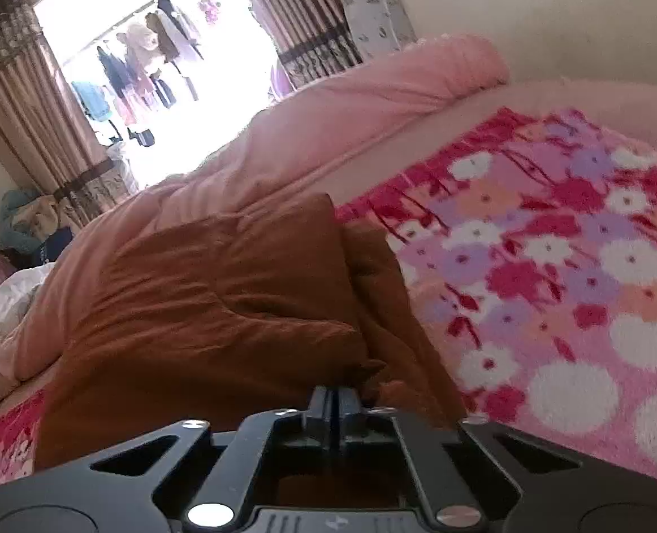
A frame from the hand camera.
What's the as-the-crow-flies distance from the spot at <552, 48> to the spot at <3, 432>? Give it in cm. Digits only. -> 174.6
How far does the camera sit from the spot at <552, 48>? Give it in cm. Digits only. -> 112.7
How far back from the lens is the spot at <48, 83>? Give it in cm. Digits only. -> 187.2
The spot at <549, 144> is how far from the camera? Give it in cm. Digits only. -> 35.0
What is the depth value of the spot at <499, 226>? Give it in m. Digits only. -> 0.311
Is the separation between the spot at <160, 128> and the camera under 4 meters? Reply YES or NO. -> YES.
